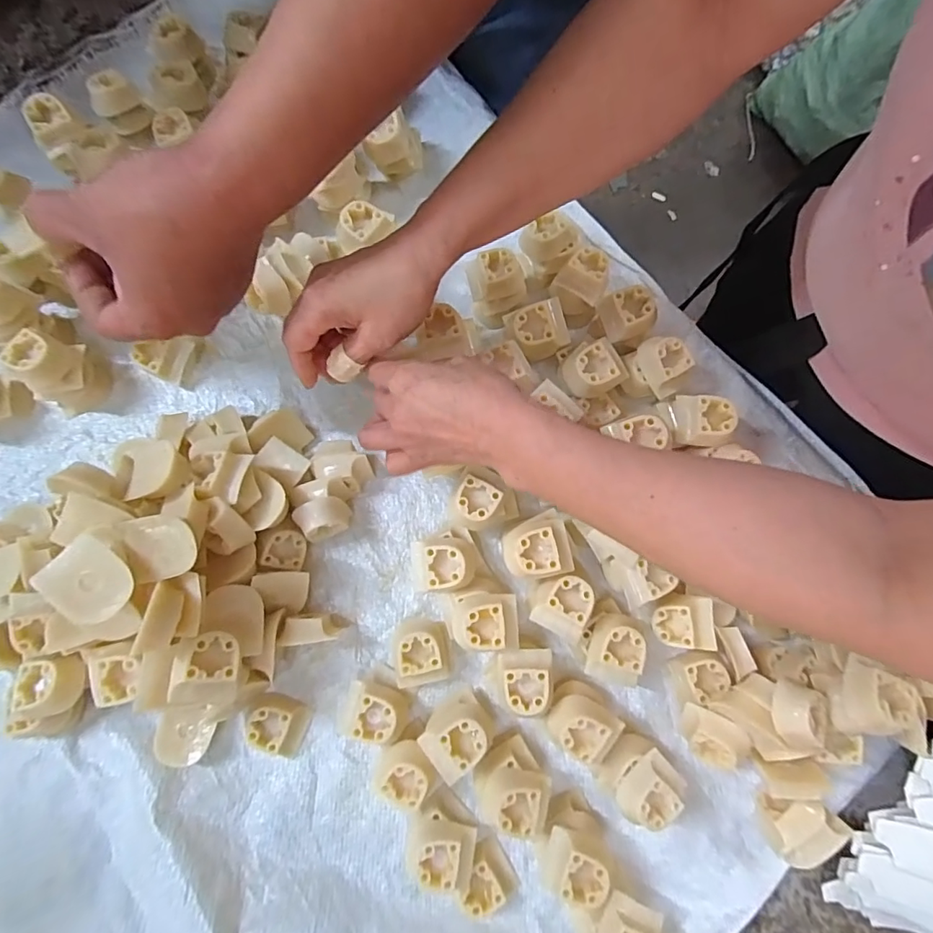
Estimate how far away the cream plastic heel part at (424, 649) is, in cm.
37.4
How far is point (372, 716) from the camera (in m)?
0.349
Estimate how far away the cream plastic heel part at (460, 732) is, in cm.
35.6
